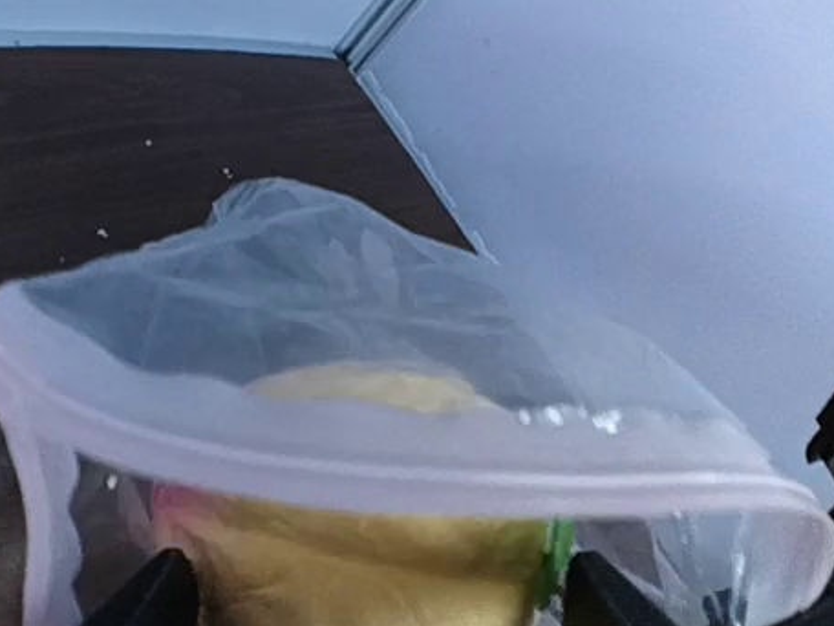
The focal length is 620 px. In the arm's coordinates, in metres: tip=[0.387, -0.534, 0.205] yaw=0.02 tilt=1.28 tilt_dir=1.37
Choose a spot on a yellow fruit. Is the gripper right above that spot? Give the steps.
Yellow fruit: at (359, 590)
Where the gripper would land: (380, 586)
Gap right in the picture ~ -0.012 m
Gap up in the picture ~ -0.005 m
Picture right, in the arm's axes = (cos(yaw), sin(yaw)) = (cos(0.02), sin(0.02)) = (1.000, 0.020)
Picture up, in the arm's axes = (-sin(yaw), cos(yaw)) = (-0.020, 1.000)
Move = gap right * picture right + gap up * picture up = -0.012 * (1.000, 0.020) + (-0.005) * (-0.020, 1.000) = (-0.012, -0.005) m
Goal = tip + move = (0.387, -0.534) + (-0.012, -0.005) = (0.375, -0.539) m
Distance to move = sqrt((-0.012)**2 + (-0.005)**2) = 0.013 m
Lined up (within 0.02 m)? 0.013 < 0.02, so yes
